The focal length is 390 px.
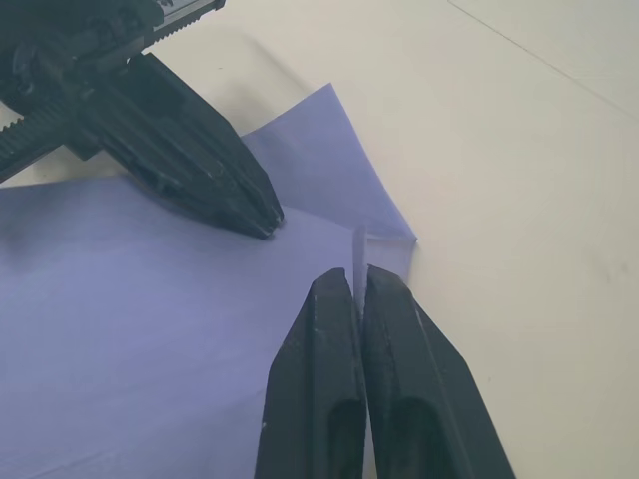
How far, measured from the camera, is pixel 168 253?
12.7 centimetres

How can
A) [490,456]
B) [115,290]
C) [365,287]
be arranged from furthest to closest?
1. [115,290]
2. [365,287]
3. [490,456]

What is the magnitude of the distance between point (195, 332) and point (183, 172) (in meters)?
0.050

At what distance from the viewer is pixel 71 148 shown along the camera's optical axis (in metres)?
0.129

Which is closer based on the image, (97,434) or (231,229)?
(97,434)

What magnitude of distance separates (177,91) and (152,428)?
10.4 centimetres

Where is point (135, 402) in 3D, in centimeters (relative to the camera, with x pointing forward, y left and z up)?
(10.1, 4.8, -4.4)

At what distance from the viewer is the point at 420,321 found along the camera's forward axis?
70 millimetres

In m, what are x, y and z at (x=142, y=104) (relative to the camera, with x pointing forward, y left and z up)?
(0.125, 0.057, 0.043)

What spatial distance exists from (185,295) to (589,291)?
0.497 ft

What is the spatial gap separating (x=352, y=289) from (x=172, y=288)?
0.199 feet

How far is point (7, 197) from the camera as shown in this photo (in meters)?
0.128

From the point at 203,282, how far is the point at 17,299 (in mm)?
54

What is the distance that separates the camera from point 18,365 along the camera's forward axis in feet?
0.345

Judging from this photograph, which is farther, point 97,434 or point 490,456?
point 97,434

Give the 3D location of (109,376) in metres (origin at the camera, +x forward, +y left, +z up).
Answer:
(0.105, 0.057, -0.038)

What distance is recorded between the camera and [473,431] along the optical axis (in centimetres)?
5.5

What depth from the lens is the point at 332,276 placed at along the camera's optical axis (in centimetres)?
8.8

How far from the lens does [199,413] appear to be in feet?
0.328

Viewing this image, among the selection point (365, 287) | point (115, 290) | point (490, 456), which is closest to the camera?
point (490, 456)

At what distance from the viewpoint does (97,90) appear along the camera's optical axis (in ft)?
0.381

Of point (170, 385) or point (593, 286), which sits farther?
point (593, 286)
